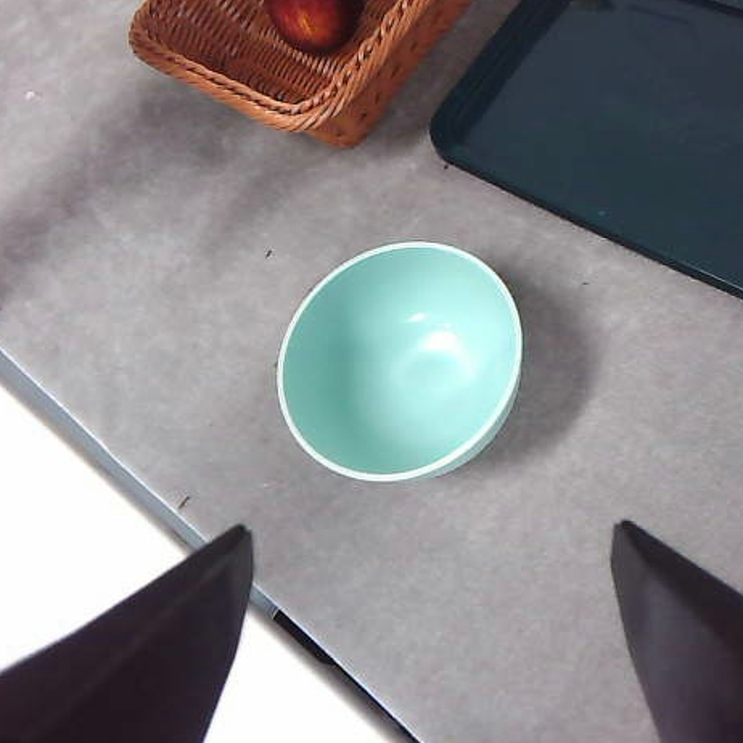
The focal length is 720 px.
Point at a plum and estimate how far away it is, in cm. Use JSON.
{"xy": [311, 15], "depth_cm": 46.6}
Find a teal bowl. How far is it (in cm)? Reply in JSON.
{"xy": [401, 359], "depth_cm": 38.7}
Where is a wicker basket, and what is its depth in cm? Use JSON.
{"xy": [250, 63], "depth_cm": 50.9}
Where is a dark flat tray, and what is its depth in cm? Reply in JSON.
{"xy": [706, 135], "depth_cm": 38.8}
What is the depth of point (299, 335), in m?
0.34
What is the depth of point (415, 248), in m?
0.35
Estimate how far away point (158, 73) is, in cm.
55.1
